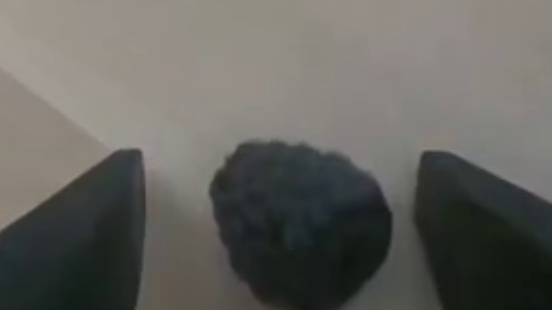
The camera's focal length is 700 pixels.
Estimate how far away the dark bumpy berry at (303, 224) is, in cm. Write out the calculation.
True size: about 2.8 cm
Edge pixels: (231, 153), (363, 284)
Size in pixels = sqrt((363 - 231)^2 + (284 - 153)^2) = 186 px
Depth = focal length * true size / size in pixels = 700 * 2.8 / 186 = 10.5 cm
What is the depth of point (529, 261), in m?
0.074
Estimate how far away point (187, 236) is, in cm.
11.2
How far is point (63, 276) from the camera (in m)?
0.068
